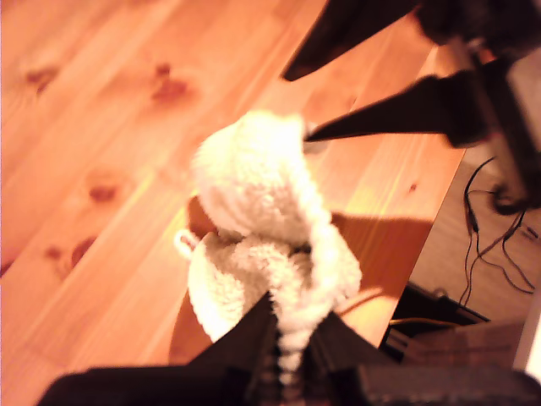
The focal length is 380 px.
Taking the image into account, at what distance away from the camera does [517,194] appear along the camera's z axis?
163mm

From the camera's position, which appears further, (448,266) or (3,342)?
(448,266)

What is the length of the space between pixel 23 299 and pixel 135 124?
7.51 inches

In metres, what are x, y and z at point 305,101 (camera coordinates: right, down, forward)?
(0.029, -0.122, 0.425)

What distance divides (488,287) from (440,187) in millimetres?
942

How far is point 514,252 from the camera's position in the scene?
1227 millimetres

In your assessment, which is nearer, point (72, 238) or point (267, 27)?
point (72, 238)

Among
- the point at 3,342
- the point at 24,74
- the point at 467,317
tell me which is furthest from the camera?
the point at 467,317

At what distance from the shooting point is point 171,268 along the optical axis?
1.162 feet

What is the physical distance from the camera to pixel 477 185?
4.221 ft

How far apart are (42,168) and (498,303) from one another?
1.245m

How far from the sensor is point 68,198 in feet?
1.191

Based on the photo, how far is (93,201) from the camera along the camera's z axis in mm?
365

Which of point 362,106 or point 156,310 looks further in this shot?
point 362,106

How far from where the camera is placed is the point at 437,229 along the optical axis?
1224mm

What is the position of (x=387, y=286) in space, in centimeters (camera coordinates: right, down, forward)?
(10.5, 7.4, 37.2)

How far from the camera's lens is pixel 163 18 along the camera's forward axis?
1.434 ft

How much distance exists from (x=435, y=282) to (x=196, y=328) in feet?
3.286

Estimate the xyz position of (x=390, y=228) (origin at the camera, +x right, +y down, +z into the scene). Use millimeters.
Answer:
(112, 19, 390)

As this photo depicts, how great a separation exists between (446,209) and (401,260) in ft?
3.176

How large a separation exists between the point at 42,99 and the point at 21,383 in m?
0.268

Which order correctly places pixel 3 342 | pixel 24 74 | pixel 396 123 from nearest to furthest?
pixel 396 123 < pixel 3 342 < pixel 24 74

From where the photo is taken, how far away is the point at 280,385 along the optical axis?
0.337 ft
